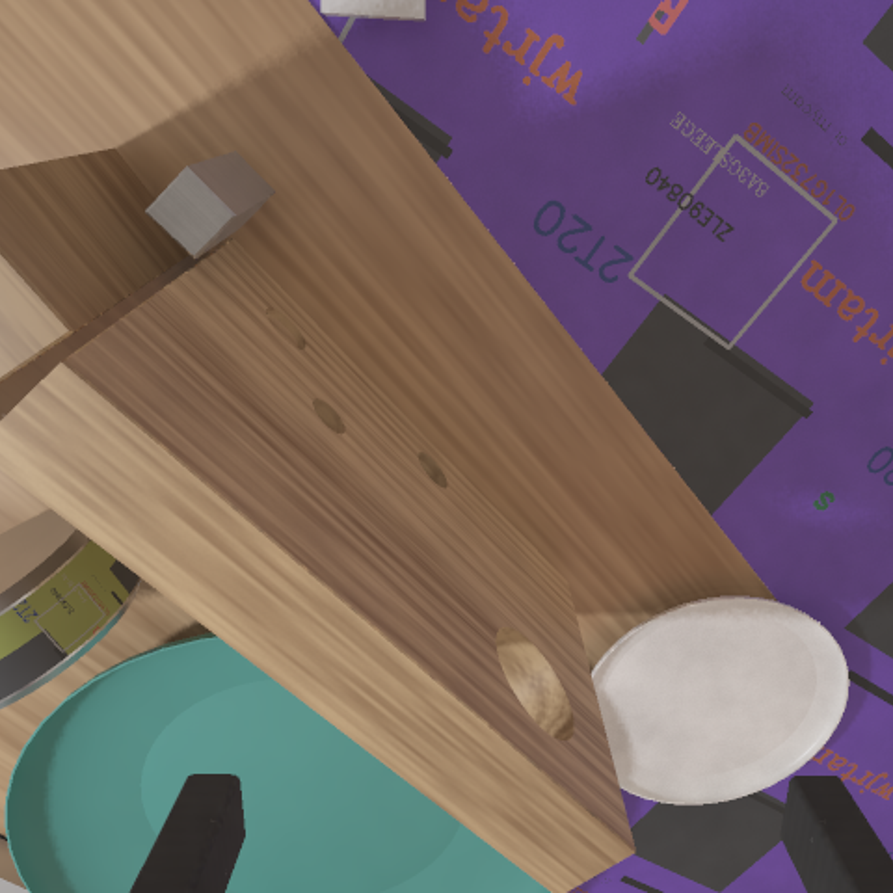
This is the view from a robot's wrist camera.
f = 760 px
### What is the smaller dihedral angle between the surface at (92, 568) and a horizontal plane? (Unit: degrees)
78 deg

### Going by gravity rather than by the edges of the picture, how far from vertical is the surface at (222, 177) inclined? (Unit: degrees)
0 deg

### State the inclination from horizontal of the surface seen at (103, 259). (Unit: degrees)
90 deg

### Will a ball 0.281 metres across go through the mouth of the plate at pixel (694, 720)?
No

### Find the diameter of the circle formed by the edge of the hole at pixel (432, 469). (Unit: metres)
0.017 metres

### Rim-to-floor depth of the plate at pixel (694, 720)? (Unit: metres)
0.007 metres

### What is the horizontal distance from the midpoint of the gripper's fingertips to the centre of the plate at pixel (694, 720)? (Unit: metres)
0.184 metres

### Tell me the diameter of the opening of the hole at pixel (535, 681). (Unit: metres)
0.040 metres

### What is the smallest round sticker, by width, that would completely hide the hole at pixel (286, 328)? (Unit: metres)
0.018 metres

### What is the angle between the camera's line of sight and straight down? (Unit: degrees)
25 deg

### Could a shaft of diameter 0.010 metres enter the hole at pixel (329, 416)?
Yes

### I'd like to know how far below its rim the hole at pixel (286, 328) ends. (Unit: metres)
0.003 metres

